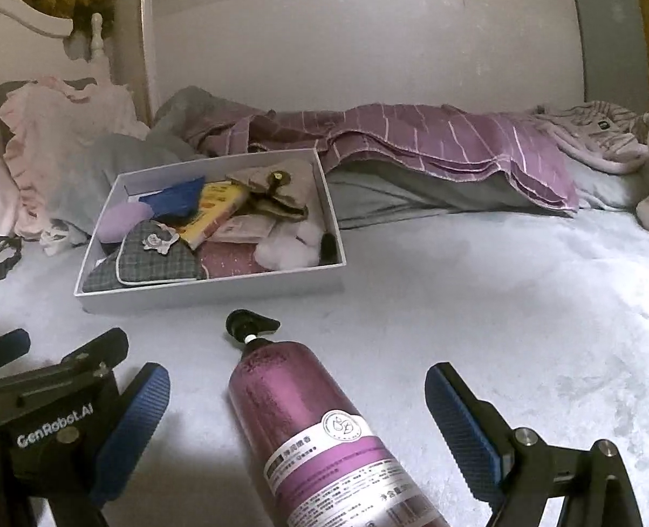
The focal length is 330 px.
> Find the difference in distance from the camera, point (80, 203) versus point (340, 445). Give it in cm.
29.2 cm
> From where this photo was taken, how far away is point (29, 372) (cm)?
8.9 cm
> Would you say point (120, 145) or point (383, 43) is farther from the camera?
Point (383, 43)
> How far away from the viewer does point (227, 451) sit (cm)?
15.9 cm
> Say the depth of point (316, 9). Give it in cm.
95.6 cm
